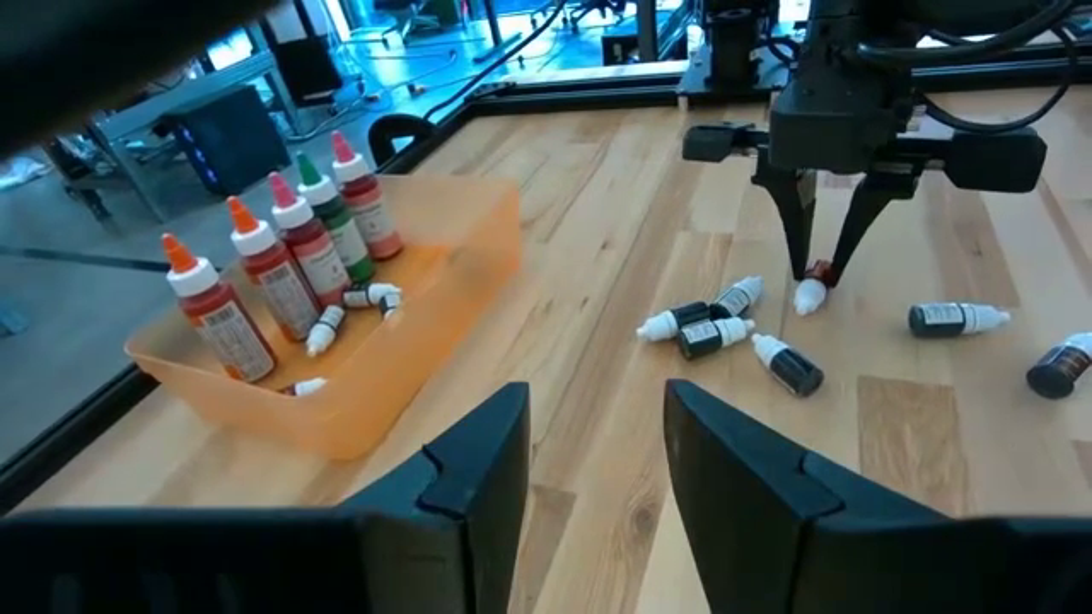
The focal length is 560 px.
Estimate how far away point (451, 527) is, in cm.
5.6
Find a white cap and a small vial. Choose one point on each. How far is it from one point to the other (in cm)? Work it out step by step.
White cap: pixel (195, 280), depth ~ 36.2 cm
Small vial: pixel (794, 369), depth ~ 31.0 cm
Difference in the image plane ~ 37.5 cm
Depth difference = 36.2 - 31.0 = 5.2 cm
Distance = sqrt(difference in the image plane**2 + depth difference**2) = sqrt(37.5**2 + 5.2**2) = 37.9 cm
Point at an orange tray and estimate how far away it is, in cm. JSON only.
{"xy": [456, 214], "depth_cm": 49.4}
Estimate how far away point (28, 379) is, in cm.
203.9
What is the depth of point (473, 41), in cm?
433.3
